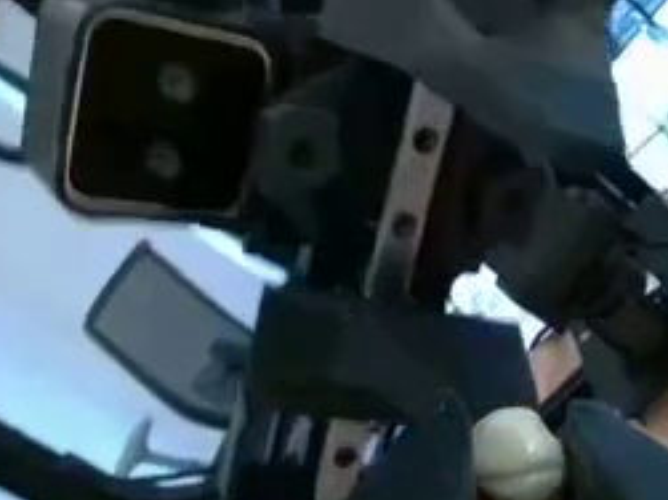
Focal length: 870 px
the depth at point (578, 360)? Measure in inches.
It's roughly 27.2 in from the lens.

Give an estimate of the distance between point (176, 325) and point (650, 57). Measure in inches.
roughly 77.5 in

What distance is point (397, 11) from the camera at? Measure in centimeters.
The depth is 16.9 cm.

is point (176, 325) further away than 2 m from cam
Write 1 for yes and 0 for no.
1

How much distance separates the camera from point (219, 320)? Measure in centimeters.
Somewhere near 261.3 cm.

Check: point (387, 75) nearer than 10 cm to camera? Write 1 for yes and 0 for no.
0

